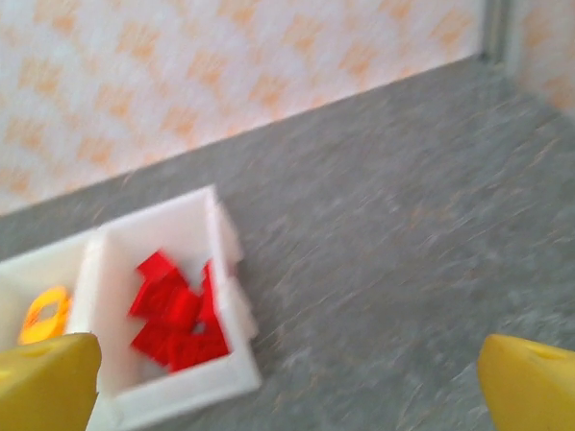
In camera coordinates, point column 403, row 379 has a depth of 274 millimetres.
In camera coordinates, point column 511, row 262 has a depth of 314 millimetres.
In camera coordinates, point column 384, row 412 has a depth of 263 millimetres.
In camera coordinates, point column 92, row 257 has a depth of 338 millimetres.
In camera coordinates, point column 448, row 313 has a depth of 298 millimetres.
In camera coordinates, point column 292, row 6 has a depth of 498 millimetres.
